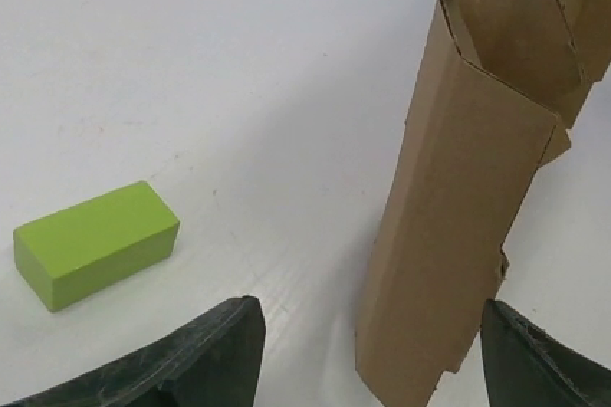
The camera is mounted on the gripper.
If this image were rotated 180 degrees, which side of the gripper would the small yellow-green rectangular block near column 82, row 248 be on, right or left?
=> right
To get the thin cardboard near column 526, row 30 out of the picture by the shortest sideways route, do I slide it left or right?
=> right
